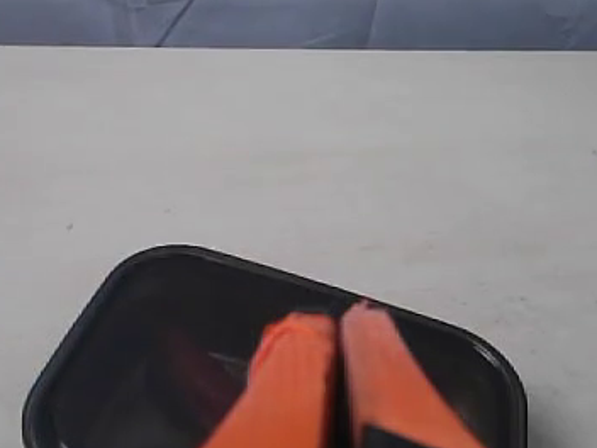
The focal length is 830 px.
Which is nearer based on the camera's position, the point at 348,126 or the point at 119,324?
the point at 119,324

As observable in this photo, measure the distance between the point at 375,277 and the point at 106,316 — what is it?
209 mm

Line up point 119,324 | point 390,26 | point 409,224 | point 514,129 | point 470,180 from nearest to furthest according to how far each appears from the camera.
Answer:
point 119,324 < point 409,224 < point 470,180 < point 514,129 < point 390,26

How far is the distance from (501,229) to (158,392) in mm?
316

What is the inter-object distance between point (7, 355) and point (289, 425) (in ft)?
1.411

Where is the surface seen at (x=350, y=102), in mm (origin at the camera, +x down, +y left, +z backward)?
(-110, -47, -747)

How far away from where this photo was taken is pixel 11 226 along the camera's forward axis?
0.556 meters

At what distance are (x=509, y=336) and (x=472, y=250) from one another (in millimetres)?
83

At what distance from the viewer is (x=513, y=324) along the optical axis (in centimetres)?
56.7

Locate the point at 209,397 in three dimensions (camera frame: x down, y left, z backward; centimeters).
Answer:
(9.1, 4.6, -45.1)

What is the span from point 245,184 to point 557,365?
255 millimetres

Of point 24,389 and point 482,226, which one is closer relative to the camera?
point 24,389

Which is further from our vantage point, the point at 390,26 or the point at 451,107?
the point at 390,26

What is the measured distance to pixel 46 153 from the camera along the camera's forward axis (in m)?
0.617

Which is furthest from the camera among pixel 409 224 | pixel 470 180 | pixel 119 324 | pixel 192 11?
pixel 192 11

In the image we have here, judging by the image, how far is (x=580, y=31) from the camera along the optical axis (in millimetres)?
985

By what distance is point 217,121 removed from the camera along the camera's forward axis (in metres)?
0.687

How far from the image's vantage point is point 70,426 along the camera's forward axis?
1.253 feet

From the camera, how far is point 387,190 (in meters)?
0.656

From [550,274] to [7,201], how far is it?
38.6 cm

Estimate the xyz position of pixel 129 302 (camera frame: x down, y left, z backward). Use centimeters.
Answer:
(4.1, 8.9, -45.1)

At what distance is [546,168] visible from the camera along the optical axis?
71.9 cm

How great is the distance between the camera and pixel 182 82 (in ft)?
2.368
